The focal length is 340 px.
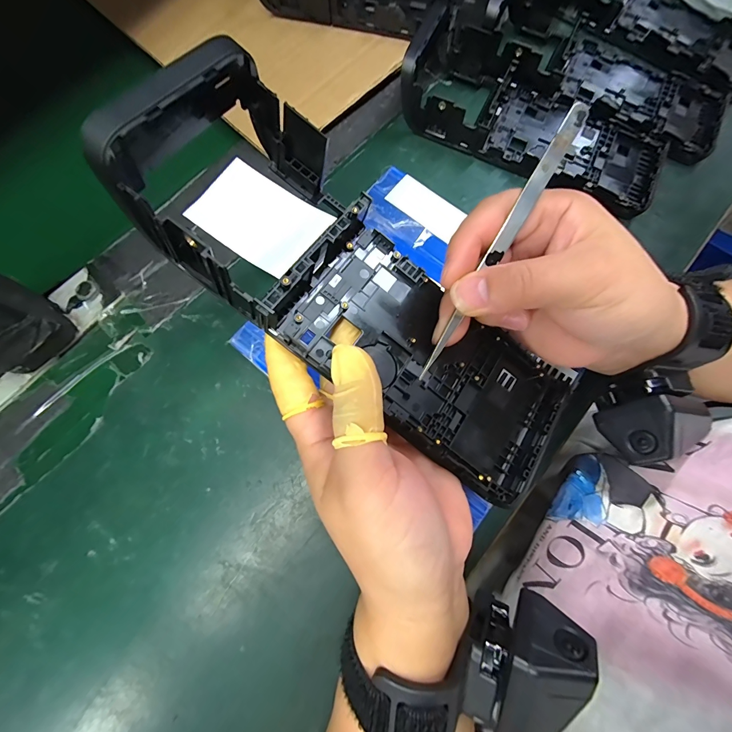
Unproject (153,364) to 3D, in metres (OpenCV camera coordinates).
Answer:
(-0.150, -0.001, 0.239)

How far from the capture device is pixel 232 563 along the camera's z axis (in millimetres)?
212

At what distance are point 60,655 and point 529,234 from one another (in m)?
0.347

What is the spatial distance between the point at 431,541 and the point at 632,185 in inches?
12.81

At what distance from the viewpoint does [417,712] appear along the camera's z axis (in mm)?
123

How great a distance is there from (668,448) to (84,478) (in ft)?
1.082

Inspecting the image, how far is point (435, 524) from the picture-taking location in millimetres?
125

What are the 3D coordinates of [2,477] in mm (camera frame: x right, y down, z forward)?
(-237, 72, 222)

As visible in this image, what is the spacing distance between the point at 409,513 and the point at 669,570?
0.141 m

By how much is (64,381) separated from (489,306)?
10.97 inches

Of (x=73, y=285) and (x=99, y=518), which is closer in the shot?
(x=99, y=518)

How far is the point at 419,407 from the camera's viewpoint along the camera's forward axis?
0.529 feet

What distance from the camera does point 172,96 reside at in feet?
0.378

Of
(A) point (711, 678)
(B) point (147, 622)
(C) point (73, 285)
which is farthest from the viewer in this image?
(C) point (73, 285)

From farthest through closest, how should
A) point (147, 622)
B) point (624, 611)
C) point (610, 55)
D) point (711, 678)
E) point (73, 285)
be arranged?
point (610, 55) > point (73, 285) > point (147, 622) > point (624, 611) > point (711, 678)

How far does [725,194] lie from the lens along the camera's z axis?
28.5 cm

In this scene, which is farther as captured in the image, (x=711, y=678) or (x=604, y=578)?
(x=604, y=578)

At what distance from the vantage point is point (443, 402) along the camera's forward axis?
0.164 meters

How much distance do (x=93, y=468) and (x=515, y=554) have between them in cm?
31.5

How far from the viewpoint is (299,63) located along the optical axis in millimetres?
285

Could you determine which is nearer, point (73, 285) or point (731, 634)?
point (731, 634)

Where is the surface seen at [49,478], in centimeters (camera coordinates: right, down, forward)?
(-20.6, 7.3, 22.1)

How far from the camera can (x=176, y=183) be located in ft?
0.882
